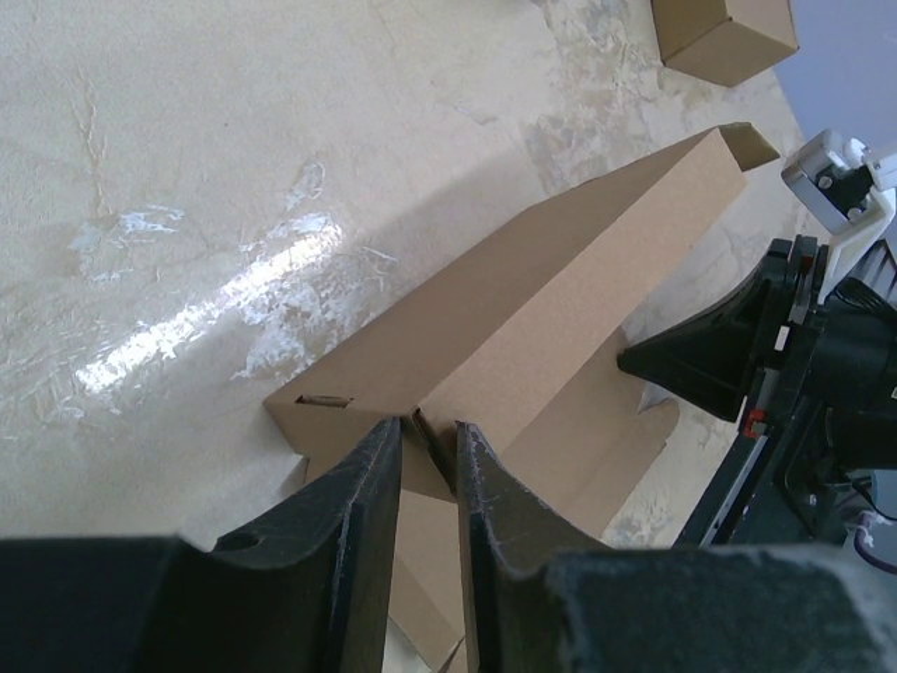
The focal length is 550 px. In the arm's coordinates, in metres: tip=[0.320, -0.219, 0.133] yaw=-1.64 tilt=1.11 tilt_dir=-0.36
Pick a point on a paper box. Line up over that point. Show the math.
Paper box: at (561, 309)
Going straight down, the gripper lands at: (427, 431)
Gap right in the image ≈ 0.044 m
Gap up in the image ≈ 0.038 m
Image right, in the arm's axes = (cos(yaw), sin(yaw)) = (cos(-1.64), sin(-1.64)) = (-0.069, -0.998)
Image up, in the arm's axes = (-sin(yaw), cos(yaw)) = (0.998, -0.069)
Move = gap right × image right + gap up × image up = 0.044 × (-0.069, -0.998) + 0.038 × (0.998, -0.069) = (0.035, -0.047) m
New position = tip + move = (0.320, -0.219) + (0.035, -0.047) = (0.355, -0.266) m
Length of the move = √(0.035² + (-0.047)²) = 0.059 m
Lined up to begin with (within 0.02 m)? 0.059 ≥ 0.02, so no
